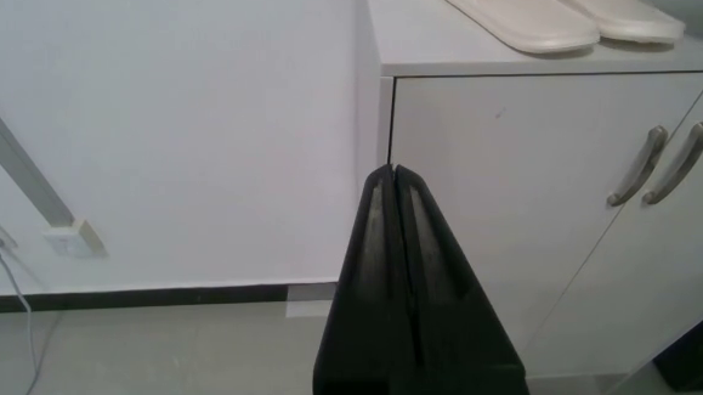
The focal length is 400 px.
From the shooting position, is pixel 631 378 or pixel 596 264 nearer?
pixel 596 264

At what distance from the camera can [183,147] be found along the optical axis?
0.557 metres

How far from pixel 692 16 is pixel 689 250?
24.1 cm

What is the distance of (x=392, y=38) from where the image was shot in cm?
25.0

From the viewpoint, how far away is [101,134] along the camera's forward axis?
21.11 inches

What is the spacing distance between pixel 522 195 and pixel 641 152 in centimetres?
9.3

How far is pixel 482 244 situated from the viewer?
0.358 metres

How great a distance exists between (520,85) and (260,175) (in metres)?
0.432

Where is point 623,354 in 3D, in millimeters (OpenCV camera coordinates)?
(410, 237, 580)

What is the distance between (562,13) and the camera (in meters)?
0.254

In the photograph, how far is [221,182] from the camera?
605mm

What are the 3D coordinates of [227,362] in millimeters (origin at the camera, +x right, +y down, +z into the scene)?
(-235, 313, 748)

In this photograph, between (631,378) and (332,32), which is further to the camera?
(631,378)

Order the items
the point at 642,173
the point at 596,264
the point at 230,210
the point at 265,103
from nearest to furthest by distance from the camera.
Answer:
the point at 642,173 → the point at 596,264 → the point at 265,103 → the point at 230,210

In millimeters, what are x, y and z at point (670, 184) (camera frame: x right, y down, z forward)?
(257, -11, 309)

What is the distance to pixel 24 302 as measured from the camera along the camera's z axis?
0.740 meters

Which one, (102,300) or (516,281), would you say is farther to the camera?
(102,300)

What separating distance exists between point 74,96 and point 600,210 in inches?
23.75

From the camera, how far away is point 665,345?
22.36 inches

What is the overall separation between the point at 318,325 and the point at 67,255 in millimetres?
470

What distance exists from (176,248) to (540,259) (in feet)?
1.941

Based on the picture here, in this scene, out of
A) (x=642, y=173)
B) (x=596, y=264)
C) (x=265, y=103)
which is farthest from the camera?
(x=265, y=103)

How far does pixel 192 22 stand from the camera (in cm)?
44.7
